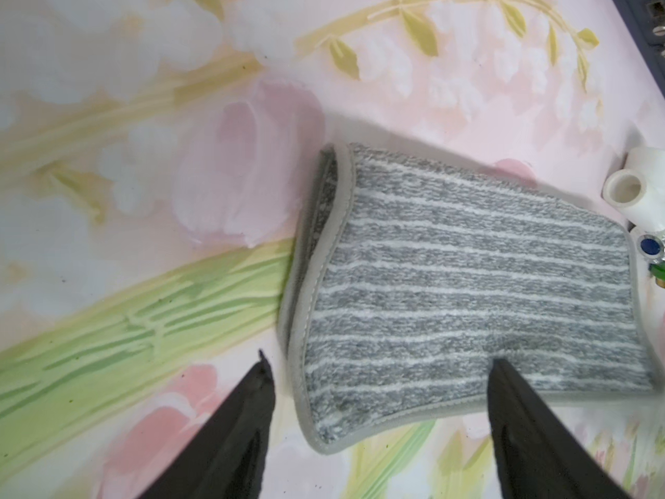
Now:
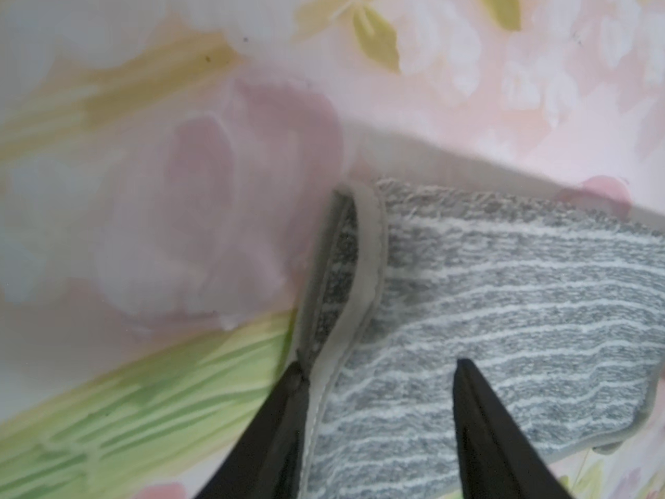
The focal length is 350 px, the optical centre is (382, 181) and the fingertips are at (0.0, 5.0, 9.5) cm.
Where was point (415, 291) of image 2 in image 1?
[374, 207]
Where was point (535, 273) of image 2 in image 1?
[462, 217]
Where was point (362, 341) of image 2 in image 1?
[341, 241]
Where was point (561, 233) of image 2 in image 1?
[474, 185]
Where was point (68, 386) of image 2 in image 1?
[149, 276]
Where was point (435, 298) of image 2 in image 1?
[388, 219]
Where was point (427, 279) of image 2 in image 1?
[381, 199]
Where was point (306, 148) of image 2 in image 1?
[302, 126]
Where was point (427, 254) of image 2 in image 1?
[380, 181]
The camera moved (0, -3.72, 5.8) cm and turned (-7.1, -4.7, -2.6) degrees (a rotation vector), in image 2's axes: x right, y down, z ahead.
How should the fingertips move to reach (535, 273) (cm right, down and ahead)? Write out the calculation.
Same point in image 1: (462, 217)
Lens distortion: small
Without the rotation = (462, 217) rotated by (7.1, 4.7, 2.6) degrees = (492, 178)
Disparity in y = 178 - 273 = -95 px
Pixels from centre = 178 - 181 = -3 px
Depth = (focal length × move down - pixels from centre × move ahead) / disparity = (350 × (-3.72) - (-3) × 5.8) / (-95) = (-1302 - (-17.4)) / (-95) = -1284.6 / (-95) = 13.5 cm
Right of the camera ≈ 5.9 cm
Down from the camera ≈ 3.3 cm
Offset = (right, down, depth) - fingertips = (5.9, 3.3, 13.5) - (0.0, 5.0, 9.5) = (5.9, -1.7, 4.0) cm
Would the fingertips close on that exact spot? no
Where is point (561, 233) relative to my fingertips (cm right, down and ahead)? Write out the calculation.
Same point in image 1: (474, 185)
Lens distortion: small
Without the rotation = (474, 185) rotated by (7.1, 4.7, 2.6) degrees = (507, 146)
Disparity in y = 146 - 233 = -87 px
Pixels from centre = 146 - 181 = -35 px
Depth = (focal length × move down - pixels from centre × move ahead) / disparity = (350 × (-3.72) - (-35) × 5.8) / (-87) = (-1302 - (-203)) / (-87) = -1099 / (-87) = 12.6 cm
Right of the camera ≈ 6.4 cm
Down from the camera ≈ 1.7 cm
Offset = (right, down, depth) - fingertips = (6.4, 1.7, 12.6) - (0.0, 5.0, 9.5) = (6.4, -3.3, 3.1) cm
Would the fingertips close on that exact spot? no
